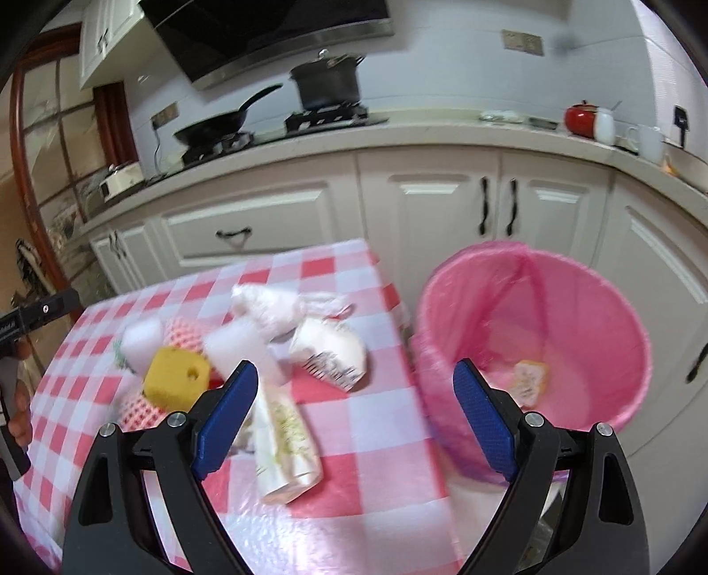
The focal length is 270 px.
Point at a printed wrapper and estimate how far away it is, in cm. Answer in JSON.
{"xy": [332, 349], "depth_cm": 24.2}
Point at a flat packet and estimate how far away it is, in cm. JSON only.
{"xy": [288, 442], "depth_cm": 17.5}
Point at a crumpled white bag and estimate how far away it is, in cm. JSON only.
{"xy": [275, 307], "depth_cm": 29.6}
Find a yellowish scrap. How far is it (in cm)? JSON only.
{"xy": [528, 380], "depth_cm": 31.3}
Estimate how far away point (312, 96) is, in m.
0.628
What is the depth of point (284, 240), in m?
0.678
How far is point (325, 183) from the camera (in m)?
0.561
